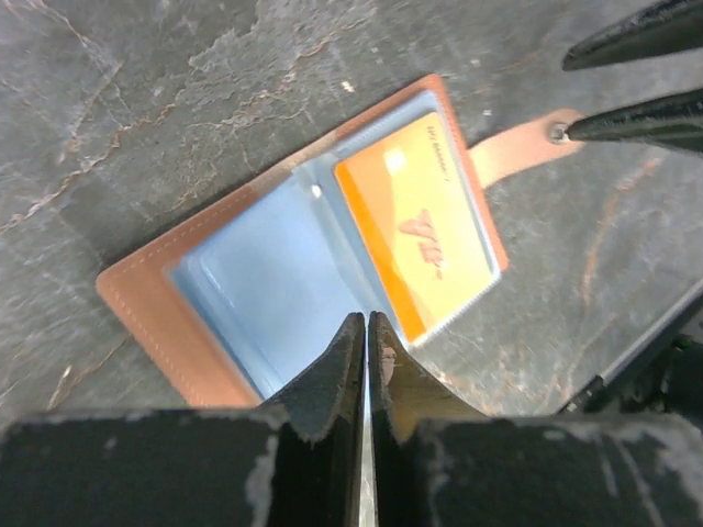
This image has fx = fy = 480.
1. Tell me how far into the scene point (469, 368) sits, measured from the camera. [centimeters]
~24.9 centimeters
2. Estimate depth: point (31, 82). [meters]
~0.139 meters
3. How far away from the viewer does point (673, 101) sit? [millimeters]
~147 millimeters
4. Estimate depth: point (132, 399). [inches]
~6.5 inches
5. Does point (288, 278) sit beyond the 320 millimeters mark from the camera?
no
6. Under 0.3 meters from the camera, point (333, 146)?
yes
